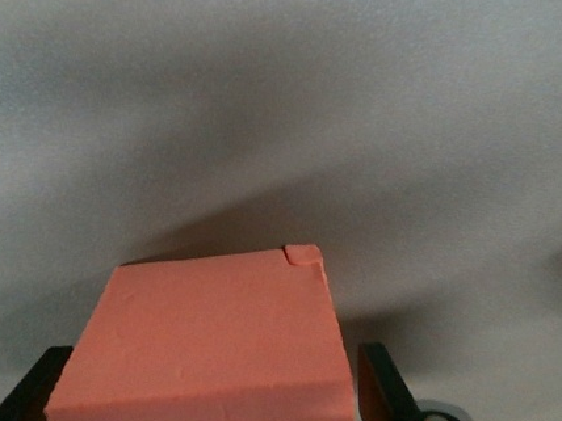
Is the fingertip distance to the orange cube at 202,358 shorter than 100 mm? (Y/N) Y.
